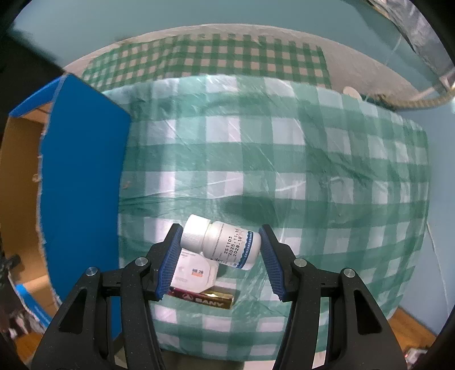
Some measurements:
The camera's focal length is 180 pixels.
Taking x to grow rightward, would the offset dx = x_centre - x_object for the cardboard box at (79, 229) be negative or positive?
positive
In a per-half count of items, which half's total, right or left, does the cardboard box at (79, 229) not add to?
right
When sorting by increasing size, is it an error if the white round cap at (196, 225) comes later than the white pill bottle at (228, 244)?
yes
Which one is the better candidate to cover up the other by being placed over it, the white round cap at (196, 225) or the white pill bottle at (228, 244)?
the white pill bottle
